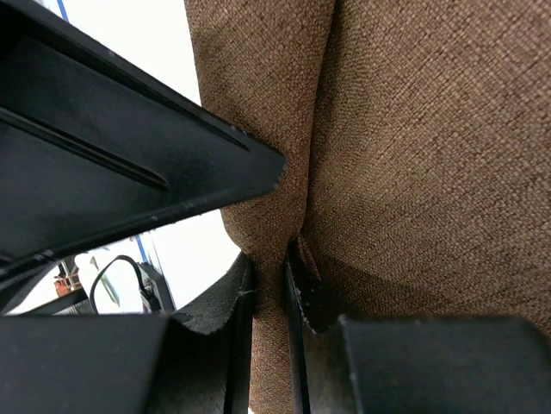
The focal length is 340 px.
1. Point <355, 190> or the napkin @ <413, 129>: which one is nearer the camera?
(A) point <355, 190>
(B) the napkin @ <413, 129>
B
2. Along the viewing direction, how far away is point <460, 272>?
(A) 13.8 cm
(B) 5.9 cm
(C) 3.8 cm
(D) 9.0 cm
D
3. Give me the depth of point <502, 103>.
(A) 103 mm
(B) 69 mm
B
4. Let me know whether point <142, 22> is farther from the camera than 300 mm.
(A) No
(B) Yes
A
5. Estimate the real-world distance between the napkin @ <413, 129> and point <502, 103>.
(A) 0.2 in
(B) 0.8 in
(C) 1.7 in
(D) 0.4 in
B
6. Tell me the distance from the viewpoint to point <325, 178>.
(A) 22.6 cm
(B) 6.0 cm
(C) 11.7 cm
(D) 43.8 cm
C
